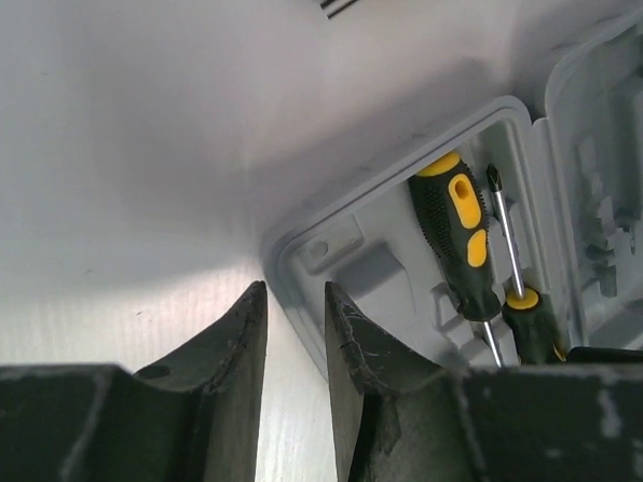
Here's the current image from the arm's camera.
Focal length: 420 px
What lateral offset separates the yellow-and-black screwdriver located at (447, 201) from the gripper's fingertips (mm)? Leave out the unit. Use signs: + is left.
-59
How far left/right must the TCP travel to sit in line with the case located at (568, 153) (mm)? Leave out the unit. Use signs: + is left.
-129
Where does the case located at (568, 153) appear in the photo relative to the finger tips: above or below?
above
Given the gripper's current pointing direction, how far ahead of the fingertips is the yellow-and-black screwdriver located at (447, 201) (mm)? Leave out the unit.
33
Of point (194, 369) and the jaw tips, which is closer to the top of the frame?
the jaw tips
